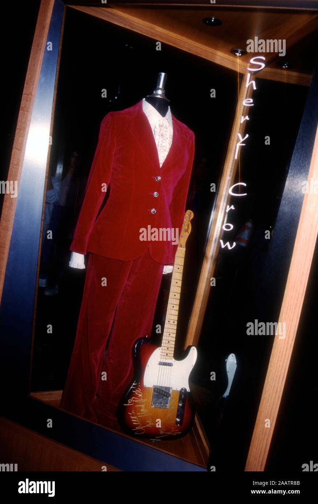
How far does the mannequin at 118,247 lie from the point of view of this shot? Roughly is fine.
=> ~1.7 meters
How far does the electric guitar lie from the point of view of this shot? Roughly is fine.
=> ~1.7 meters
How far does the red velvet trousers lie from the point of view of this shot? Roughly is fine.
=> ~1.9 meters
